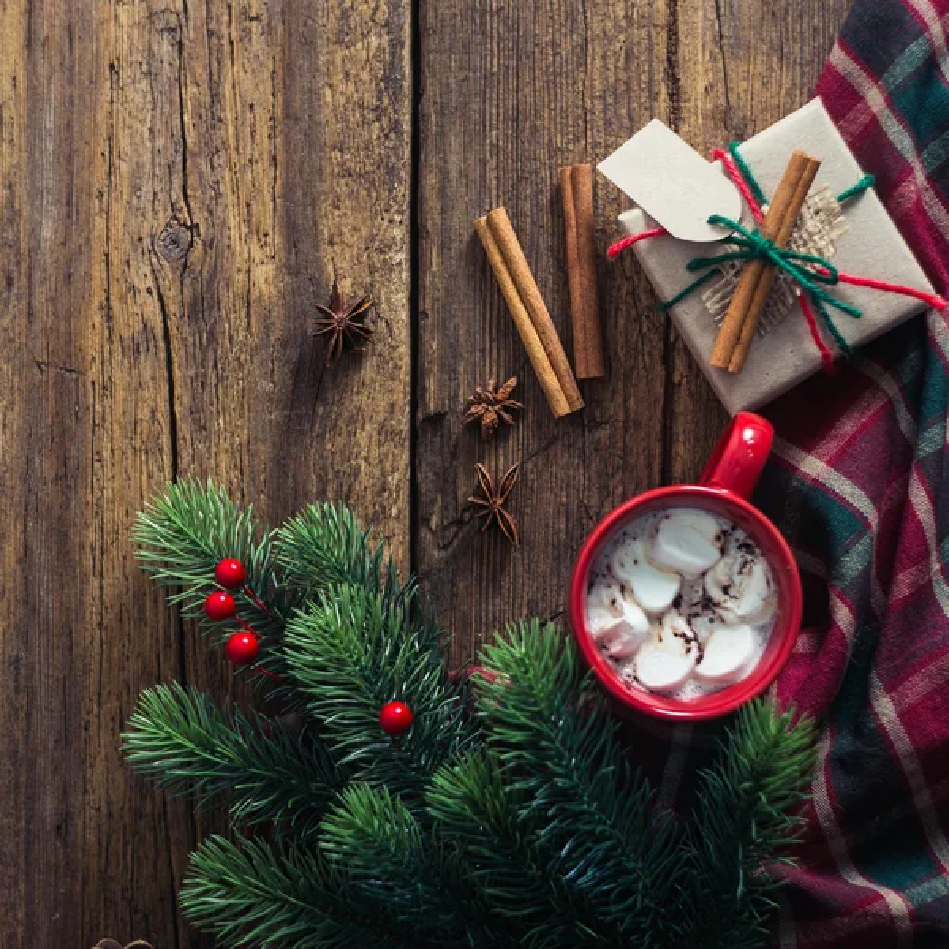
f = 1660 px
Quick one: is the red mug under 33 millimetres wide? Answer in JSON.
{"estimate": false}
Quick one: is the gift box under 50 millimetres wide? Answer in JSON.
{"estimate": false}
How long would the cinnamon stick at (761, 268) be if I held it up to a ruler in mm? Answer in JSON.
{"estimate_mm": 88}
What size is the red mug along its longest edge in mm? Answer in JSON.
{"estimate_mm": 116}
